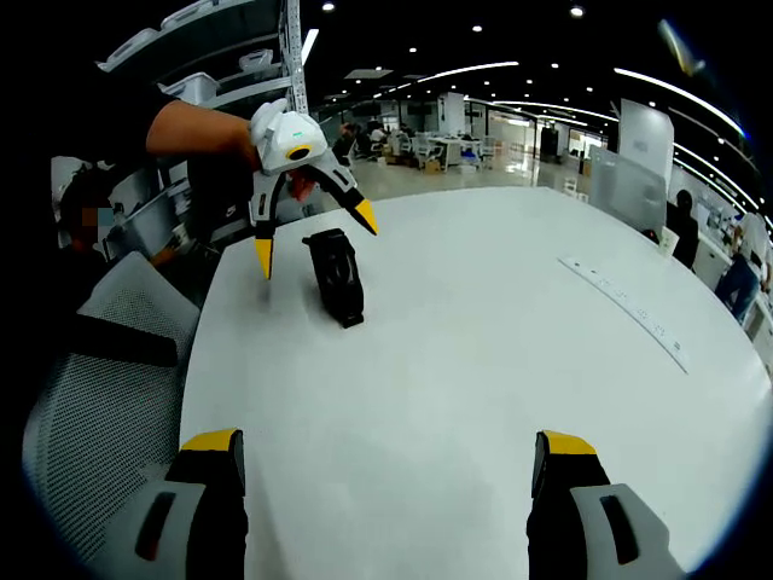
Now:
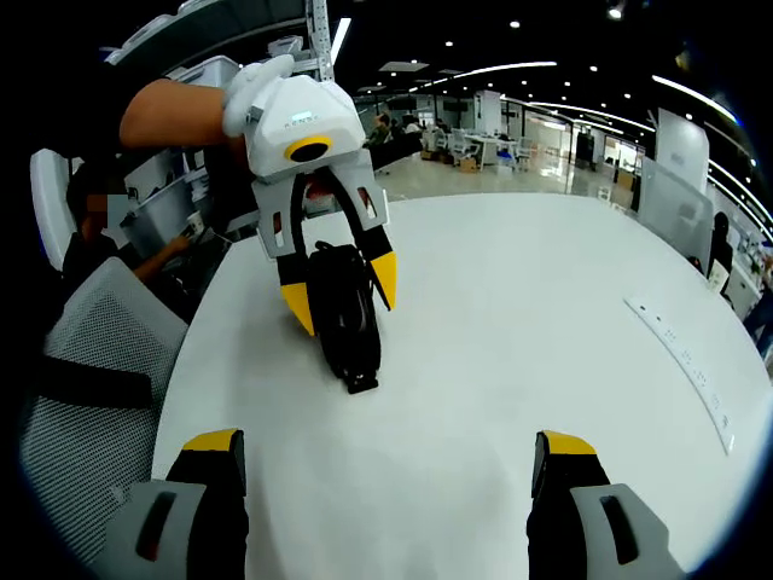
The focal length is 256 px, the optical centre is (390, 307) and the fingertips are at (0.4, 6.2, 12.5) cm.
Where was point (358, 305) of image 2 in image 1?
[346, 261]
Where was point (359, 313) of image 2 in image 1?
[347, 269]
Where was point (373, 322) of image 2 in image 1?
[358, 277]
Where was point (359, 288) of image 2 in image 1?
[347, 249]
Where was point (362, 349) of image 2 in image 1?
[352, 299]
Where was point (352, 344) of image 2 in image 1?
[342, 294]
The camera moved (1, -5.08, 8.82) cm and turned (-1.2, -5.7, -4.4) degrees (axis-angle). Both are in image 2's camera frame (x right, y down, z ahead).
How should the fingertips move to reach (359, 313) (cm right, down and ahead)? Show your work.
Match in image 1: (347, 269)
Lens distortion: small
Corrected for the turn = (347, 269) rotated by (1.2, 5.7, 4.4) degrees = (376, 262)
Disparity in y = 262 - 313 = -51 px
Pixels from centre = 262 - 307 = -45 px
Depth = (focal length · move down - pixels from centre · move ahead) / disparity = (256 · (-5.08) - (-45) · 8.82) / (-51) = (-1300.48 - (-396.9)) / (-51) = -903.58 / (-51) = 17.7 cm
Right of the camera = (x - centre x) · depth / focal length = (359 - 390) · 17.7 / 256 = -2.1 cm
Down from the camera = (y - centre y) · depth / focal length = (313 - 307) · 17.7 / 256 = 0.4 cm
From the fingertips = (right, down, depth) - fingertips = (-2.1, 0.4, 17.7) - (0.4, 6.2, 12.5) = (-2.5, -5.8, 5.2) cm
Between the fingers? no
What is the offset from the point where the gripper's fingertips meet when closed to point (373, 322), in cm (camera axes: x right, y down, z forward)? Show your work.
Match in image 1: (358, 277)
Lens distortion: small
Corrected for the turn = (358, 277) rotated by (1.2, 5.7, 4.4) degrees = (386, 270)
Disparity in y = 270 - 322 = -52 px
Pixels from centre = 270 - 307 = -37 px
Depth = (focal length · move down - pixels from centre · move ahead) / disparity = (256 · (-5.08) - (-37) · 8.82) / (-52) = (-1300.48 - (-326.34)) / (-52) = -974.14 / (-52) = 18.7 cm
Right of the camera = (x - centre x) · depth / focal length = (373 - 390) · 18.7 / 256 = -1.2 cm
Down from the camera = (y - centre y) · depth / focal length = (322 - 307) · 18.7 / 256 = 1.1 cm
From the fingertips = (right, down, depth) - fingertips = (-1.2, 1.1, 18.7) - (0.4, 6.2, 12.5) = (-1.6, -5.1, 6.2) cm
Between the fingers? no
